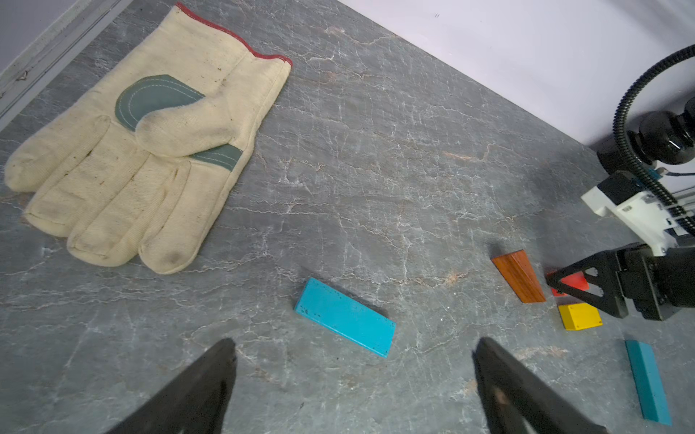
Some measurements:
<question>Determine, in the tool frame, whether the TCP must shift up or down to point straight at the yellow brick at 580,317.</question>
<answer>Down.</answer>
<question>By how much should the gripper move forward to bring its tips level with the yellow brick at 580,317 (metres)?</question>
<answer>About 0.162 metres.</answer>
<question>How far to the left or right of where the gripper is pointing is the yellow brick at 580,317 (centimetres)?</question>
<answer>Right by 29.7 centimetres.</answer>
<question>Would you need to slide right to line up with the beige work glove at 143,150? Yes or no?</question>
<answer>No.</answer>
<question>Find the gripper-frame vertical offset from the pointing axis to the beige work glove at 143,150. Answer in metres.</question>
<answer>Up by 0.040 metres.</answer>
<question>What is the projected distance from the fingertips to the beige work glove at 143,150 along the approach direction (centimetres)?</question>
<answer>About 14.3 centimetres.</answer>
